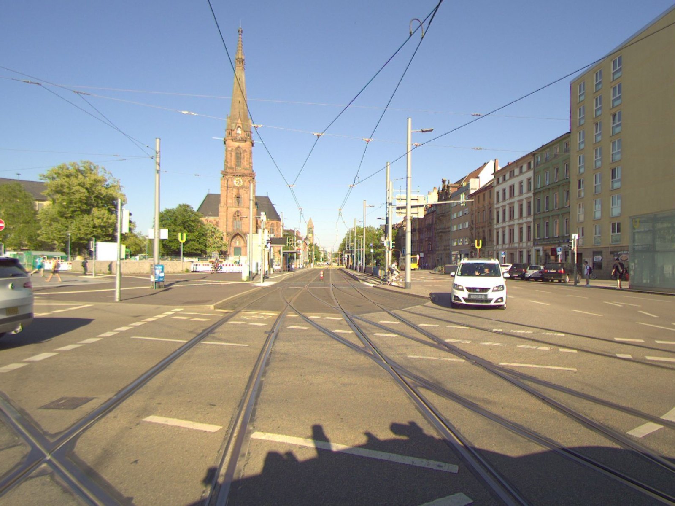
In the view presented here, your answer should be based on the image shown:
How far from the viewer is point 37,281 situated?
7.20 m

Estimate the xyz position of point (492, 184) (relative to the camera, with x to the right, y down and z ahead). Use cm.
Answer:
(2749, -1160, 7202)

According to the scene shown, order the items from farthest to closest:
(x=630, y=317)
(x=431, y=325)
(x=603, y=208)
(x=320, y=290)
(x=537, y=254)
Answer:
1. (x=537, y=254)
2. (x=603, y=208)
3. (x=320, y=290)
4. (x=630, y=317)
5. (x=431, y=325)

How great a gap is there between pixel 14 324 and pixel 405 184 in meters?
18.8

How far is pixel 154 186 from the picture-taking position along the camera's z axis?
74.2ft

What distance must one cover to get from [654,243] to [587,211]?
2607 cm

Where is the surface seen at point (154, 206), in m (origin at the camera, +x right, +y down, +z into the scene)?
(-9.70, -2.36, 22.58)

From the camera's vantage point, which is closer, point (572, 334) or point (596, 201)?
point (572, 334)

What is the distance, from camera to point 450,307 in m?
13.5

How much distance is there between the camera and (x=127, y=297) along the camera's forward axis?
16.9m

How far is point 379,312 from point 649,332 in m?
6.52

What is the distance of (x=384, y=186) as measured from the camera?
107ft

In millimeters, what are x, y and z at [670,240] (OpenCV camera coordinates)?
(17278, -647, 20737)

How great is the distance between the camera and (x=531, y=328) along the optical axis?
9074 mm

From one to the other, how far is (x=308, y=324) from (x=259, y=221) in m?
20.4

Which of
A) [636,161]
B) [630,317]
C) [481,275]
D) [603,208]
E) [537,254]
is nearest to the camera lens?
[630,317]

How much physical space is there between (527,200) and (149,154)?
5311 cm

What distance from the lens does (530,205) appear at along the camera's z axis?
58494mm

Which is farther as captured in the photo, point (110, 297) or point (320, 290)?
point (320, 290)

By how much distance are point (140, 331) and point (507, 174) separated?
66.7 m

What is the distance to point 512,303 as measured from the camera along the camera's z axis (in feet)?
47.2

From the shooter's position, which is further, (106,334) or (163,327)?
(163,327)

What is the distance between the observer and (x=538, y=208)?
2214 inches
